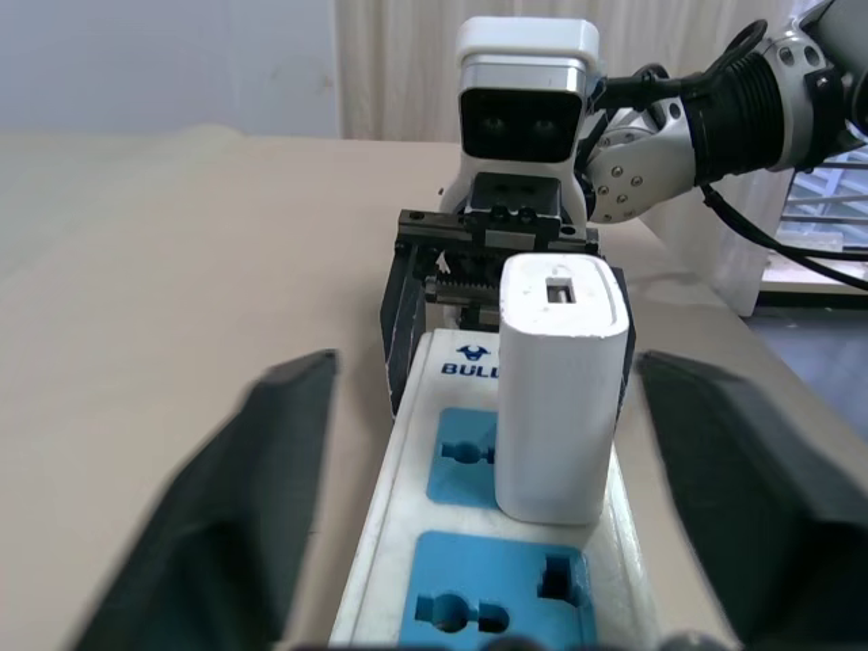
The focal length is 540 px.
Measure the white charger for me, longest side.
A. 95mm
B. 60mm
B.
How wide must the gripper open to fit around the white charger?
24mm
